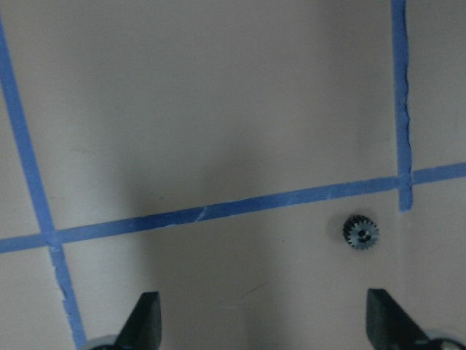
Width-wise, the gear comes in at 2.4 centimeters.
